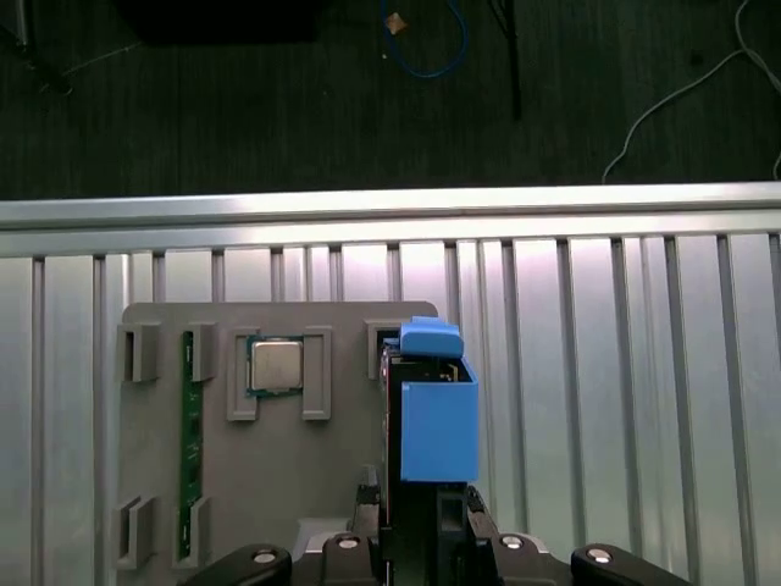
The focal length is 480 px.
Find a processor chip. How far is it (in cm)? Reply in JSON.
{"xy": [278, 364], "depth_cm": 30.5}
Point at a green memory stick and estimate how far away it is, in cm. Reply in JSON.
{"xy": [190, 427], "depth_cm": 29.3}
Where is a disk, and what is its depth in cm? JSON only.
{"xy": [438, 432], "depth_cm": 12.7}
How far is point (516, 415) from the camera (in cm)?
32.9
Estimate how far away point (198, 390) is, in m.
0.302
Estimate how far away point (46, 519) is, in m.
0.307
